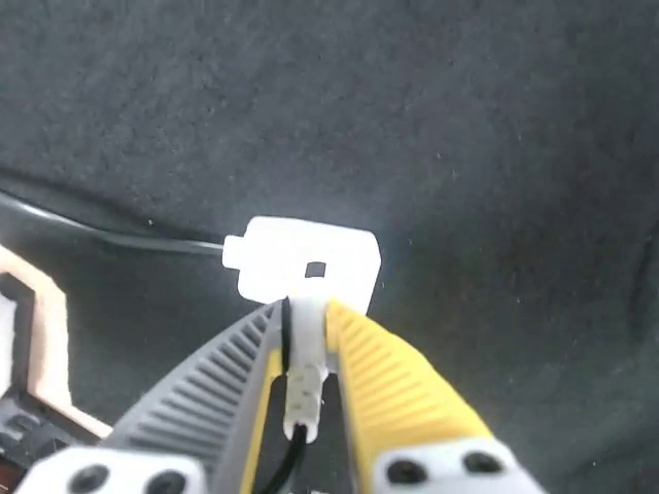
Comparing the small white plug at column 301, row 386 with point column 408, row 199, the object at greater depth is point column 408, row 199.
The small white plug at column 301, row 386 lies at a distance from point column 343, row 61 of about 0.11 metres.
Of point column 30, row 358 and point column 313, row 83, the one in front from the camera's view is point column 313, row 83.
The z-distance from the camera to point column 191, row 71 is 0.16 metres.
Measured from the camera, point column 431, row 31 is 0.16 metres away.
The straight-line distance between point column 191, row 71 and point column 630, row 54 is 0.16 metres.
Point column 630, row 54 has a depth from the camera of 0.17 metres.
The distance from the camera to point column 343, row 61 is 0.16 metres.
